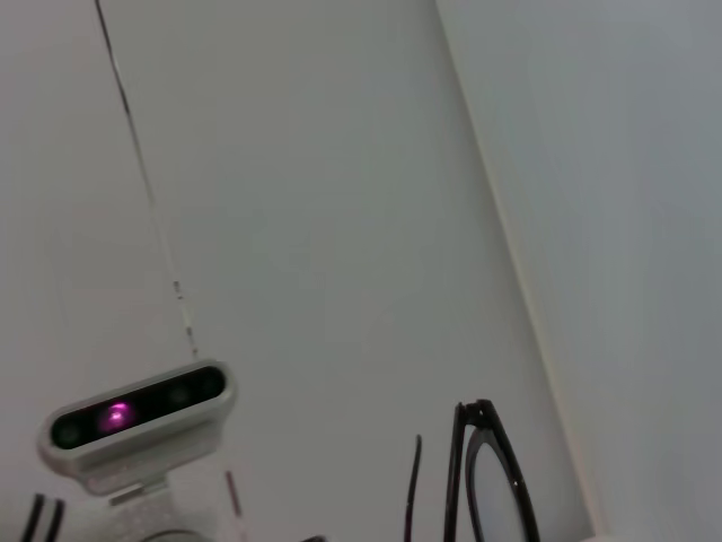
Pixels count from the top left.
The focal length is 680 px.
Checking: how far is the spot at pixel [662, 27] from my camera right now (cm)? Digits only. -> 51.3
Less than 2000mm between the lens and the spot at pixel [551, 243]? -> yep
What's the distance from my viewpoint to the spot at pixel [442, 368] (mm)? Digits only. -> 759
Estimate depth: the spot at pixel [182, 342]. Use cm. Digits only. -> 68.1
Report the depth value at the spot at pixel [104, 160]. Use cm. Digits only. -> 65.8
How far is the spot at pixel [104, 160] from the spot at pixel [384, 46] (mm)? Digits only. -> 307
